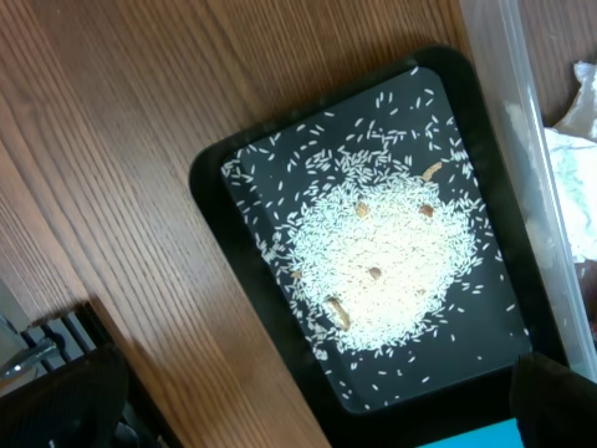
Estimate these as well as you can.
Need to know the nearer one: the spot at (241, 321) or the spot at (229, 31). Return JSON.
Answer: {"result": "spot at (229, 31)"}
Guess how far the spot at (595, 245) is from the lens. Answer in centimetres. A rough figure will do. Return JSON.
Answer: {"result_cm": 25}
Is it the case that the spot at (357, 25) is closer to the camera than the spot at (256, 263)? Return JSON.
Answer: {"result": true}
